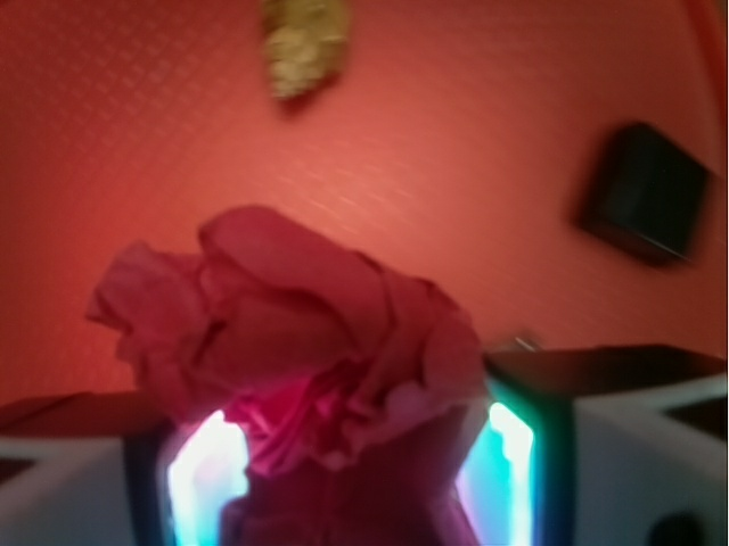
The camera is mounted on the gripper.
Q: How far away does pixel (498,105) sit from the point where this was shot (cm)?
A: I'd say 14.4 cm.
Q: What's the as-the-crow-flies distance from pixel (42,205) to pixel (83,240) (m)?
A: Around 0.023 m, point to point.
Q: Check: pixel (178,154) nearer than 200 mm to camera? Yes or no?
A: Yes
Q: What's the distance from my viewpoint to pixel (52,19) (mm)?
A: Close to 135 mm.
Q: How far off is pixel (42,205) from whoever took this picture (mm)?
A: About 142 mm.
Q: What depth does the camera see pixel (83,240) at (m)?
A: 0.144 m.
